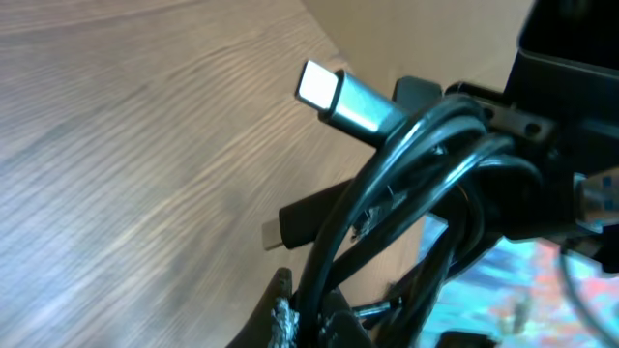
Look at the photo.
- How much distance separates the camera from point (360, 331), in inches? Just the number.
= 2.4
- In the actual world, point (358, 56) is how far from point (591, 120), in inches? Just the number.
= 26.9
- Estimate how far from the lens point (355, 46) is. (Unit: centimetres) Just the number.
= 74.8
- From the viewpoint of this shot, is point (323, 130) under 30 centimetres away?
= No.
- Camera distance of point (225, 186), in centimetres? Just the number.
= 40.5
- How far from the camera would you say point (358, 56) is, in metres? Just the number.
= 0.760
